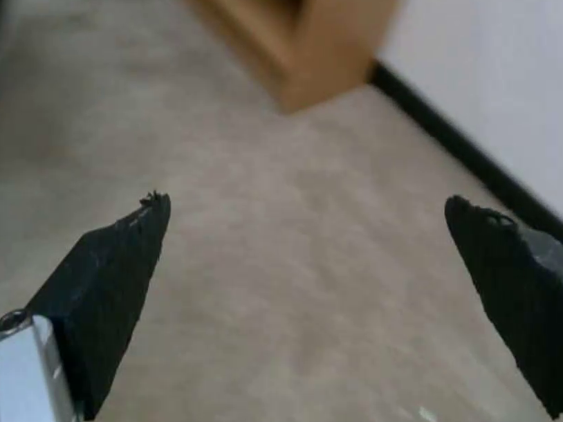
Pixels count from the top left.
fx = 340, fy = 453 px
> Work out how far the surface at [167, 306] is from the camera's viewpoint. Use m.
0.340 m
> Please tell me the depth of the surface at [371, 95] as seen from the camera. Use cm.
76.3 cm
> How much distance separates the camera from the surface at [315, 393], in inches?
13.4 in
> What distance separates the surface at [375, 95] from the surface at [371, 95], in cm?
1.6 cm
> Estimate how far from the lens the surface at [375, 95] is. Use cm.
77.1 cm
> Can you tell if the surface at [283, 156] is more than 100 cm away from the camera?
no
